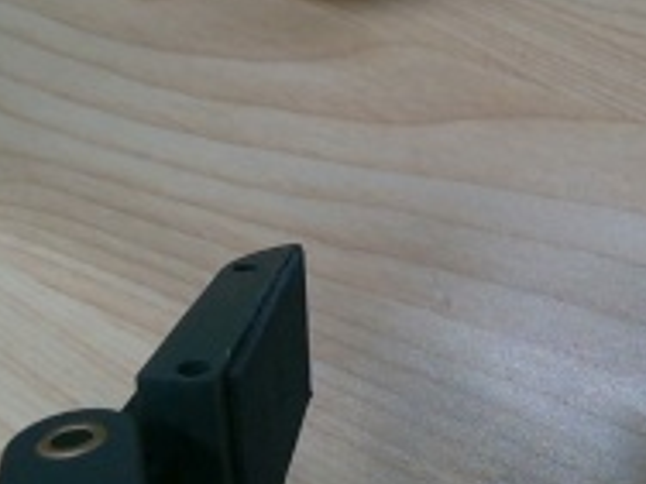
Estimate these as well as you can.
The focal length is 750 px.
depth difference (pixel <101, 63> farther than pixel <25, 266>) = 2.9 centimetres.
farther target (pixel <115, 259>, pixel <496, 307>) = Pixel <115, 259>.
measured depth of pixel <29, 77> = 18.6 centimetres.
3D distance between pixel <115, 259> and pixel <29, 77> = 6.1 centimetres.
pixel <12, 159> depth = 17.2 centimetres.
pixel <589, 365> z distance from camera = 11.8 centimetres.
